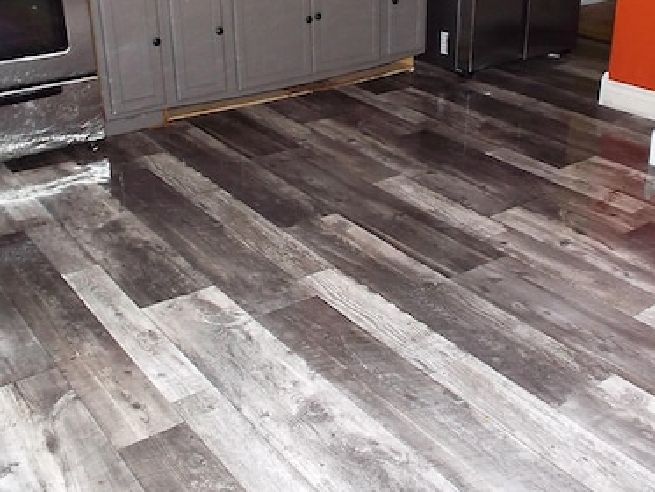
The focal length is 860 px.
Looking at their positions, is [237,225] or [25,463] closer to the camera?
[25,463]

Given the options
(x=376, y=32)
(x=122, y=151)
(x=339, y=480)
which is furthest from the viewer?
(x=376, y=32)

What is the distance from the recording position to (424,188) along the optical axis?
3.28 m

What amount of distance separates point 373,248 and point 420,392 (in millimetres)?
778

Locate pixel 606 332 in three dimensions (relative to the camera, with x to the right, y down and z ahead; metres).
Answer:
(0.78, 0.24, 2.38)

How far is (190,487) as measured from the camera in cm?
189

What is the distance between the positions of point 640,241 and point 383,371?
115 centimetres

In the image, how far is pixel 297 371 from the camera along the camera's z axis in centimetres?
226

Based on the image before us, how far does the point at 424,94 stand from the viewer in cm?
431

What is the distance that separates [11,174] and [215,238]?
1023mm

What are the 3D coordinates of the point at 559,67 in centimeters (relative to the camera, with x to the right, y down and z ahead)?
(128, -99, 468)

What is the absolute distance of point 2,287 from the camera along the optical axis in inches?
104

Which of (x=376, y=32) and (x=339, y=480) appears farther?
(x=376, y=32)

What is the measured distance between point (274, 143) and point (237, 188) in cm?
50

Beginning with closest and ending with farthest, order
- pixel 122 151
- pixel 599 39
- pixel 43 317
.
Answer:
pixel 43 317, pixel 122 151, pixel 599 39

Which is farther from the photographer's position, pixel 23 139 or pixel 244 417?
pixel 23 139

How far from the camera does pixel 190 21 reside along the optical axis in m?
3.77

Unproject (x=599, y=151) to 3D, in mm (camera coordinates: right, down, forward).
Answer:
(1158, -399, 3606)

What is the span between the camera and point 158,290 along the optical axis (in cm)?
262

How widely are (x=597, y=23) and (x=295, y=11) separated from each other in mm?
2464

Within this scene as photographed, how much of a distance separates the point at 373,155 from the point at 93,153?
117 cm

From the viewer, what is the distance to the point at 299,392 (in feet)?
7.14

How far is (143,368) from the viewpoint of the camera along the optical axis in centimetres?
228
